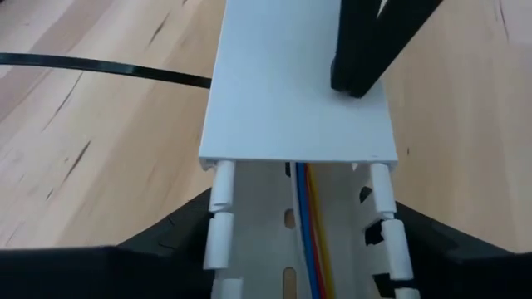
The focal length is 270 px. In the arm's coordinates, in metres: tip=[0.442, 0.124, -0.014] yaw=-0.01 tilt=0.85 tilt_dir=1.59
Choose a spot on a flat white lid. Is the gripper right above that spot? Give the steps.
Flat white lid: pixel (290, 99)
Where the gripper would land: (293, 199)
Gap right in the picture ≈ -0.001 m
Gap up in the picture ≈ 0.022 m
Picture right, in the arm's axes = (cos(yaw), sin(yaw)) = (cos(-0.01), sin(-0.01)) = (1.000, -0.010)
Picture up, in the arm's axes = (-sin(yaw), cos(yaw)) = (0.010, 1.000)
Move = gap right × picture right + gap up × picture up = -0.001 × (1.000, -0.010) + 0.022 × (0.010, 1.000) = (-0.001, 0.022) m
Goal = tip + move = (0.442, 0.124) + (-0.001, 0.022) = (0.441, 0.146) m
Length of the move = √((-0.001)² + 0.022²) = 0.022 m
Lined up (within 0.02 m)? 0.022 ≥ 0.02, so no
